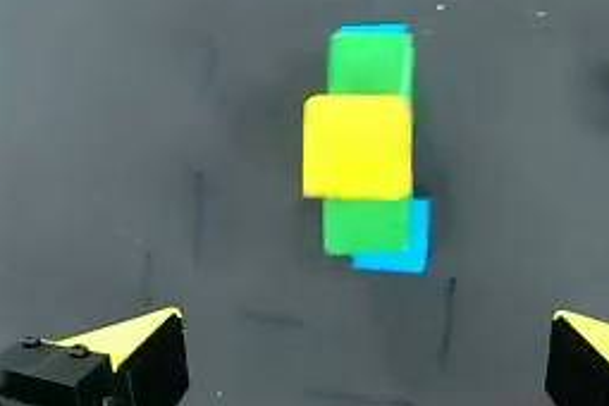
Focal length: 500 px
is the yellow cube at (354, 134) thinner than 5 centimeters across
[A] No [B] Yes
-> B
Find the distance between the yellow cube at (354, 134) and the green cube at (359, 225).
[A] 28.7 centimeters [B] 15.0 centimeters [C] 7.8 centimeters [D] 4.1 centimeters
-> D
